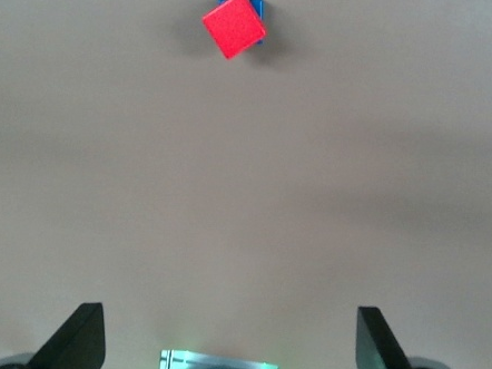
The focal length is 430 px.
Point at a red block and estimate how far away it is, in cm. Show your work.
Pixel: (234, 25)
Endpoints: (221, 4), (249, 47)
Apparent size = sqrt((249 - 221)**2 + (47 - 4)**2) = 51 px
Physical size ~ 5.1 cm
Depth = focal length * physical size / apparent size = 430 * 5.1 / 51 = 43.0 cm
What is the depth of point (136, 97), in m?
0.56
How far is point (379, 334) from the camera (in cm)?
12.7
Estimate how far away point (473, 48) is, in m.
0.53
